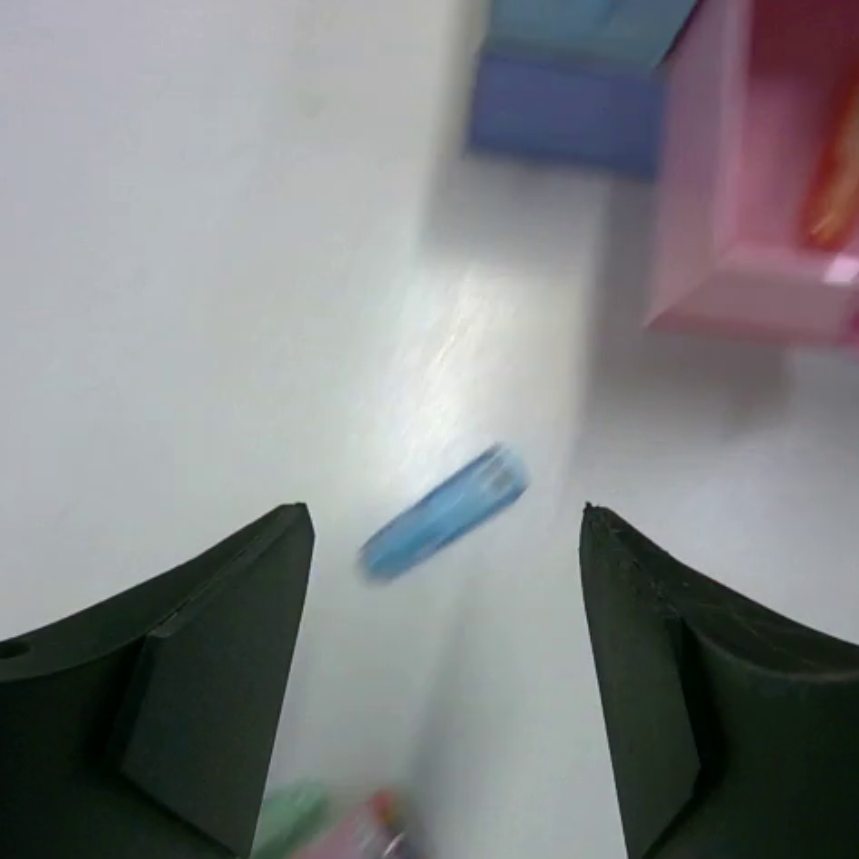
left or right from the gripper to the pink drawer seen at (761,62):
right
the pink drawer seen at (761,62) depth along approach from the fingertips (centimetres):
21.8
